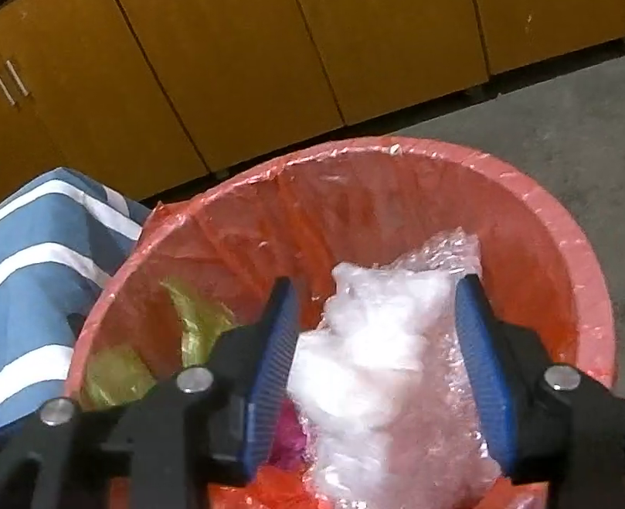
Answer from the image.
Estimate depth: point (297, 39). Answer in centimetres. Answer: 96.7 cm.
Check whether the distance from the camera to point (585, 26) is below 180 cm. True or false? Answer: True.
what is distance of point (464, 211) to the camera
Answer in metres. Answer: 0.264 m.
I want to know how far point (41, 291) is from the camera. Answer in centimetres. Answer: 32.0 cm.
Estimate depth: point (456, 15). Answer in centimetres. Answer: 92.2 cm.
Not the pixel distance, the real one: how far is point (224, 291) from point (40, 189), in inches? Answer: 11.2 in.
